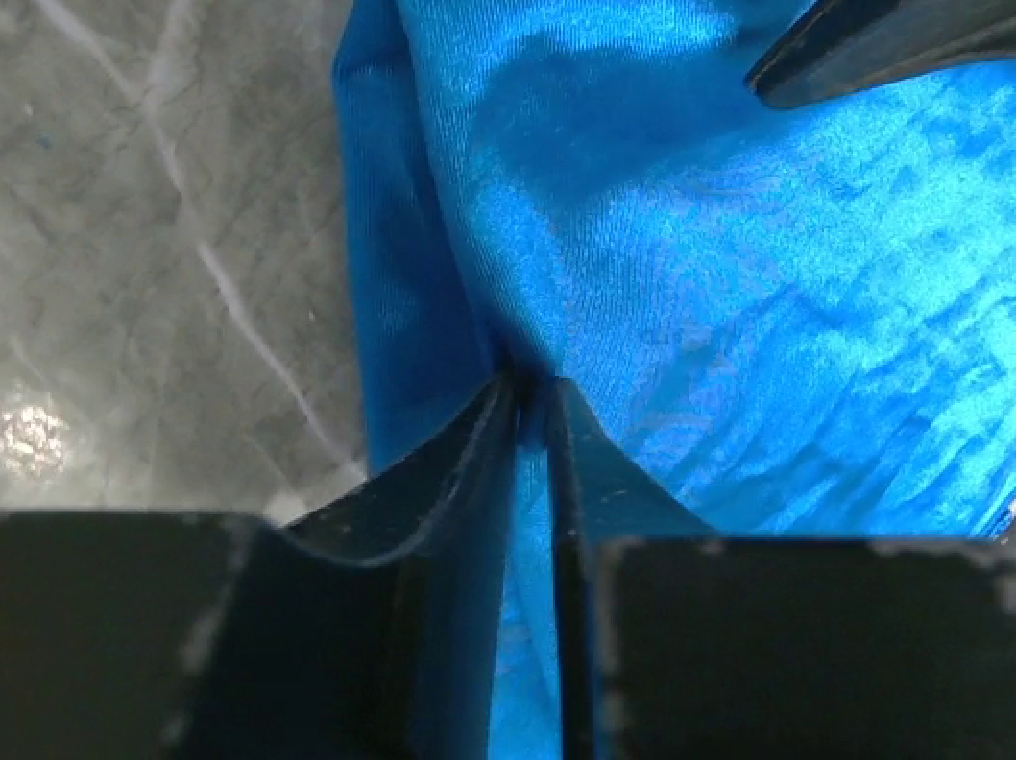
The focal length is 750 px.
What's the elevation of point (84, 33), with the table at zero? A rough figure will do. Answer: Its height is 0 cm.
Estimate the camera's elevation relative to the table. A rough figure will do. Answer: It's 12 cm up.
